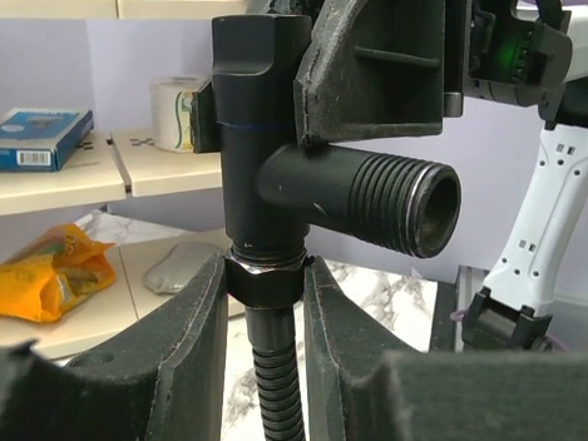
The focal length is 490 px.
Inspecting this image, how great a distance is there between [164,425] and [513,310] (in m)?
0.515

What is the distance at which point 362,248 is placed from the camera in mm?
916

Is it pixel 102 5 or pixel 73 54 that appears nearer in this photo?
pixel 102 5

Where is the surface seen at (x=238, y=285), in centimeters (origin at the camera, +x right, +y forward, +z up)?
(-1.6, 14.0, -1.8)

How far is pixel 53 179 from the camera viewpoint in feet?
1.884

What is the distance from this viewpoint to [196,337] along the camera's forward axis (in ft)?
0.287

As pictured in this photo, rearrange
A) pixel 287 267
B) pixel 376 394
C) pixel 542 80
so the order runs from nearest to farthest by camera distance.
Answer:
pixel 376 394 < pixel 287 267 < pixel 542 80

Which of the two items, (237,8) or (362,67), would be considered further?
(237,8)

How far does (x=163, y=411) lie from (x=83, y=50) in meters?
1.009

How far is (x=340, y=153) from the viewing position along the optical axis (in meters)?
0.111

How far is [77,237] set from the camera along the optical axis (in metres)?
0.744

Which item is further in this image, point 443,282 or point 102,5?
point 443,282

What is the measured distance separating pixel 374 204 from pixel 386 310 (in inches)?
27.05

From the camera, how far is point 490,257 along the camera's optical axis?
2.791ft

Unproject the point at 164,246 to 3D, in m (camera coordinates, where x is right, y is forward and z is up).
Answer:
(-0.225, 0.854, -0.044)

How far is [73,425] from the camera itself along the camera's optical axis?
0.146ft

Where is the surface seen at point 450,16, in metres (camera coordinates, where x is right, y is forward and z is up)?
(0.056, 0.171, 0.072)

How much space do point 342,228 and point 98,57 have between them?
38.16 inches

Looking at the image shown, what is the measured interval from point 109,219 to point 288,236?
93.7 cm

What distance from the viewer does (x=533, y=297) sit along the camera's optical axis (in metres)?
0.501

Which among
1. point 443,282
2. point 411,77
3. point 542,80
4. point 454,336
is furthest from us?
point 443,282

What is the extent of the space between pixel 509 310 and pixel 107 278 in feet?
1.791

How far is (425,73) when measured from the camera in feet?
0.541
